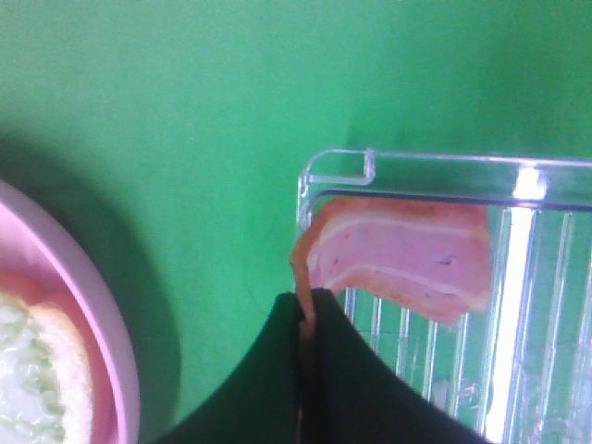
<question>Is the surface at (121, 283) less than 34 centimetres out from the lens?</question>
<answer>yes</answer>
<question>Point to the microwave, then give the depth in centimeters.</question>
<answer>not in view</answer>
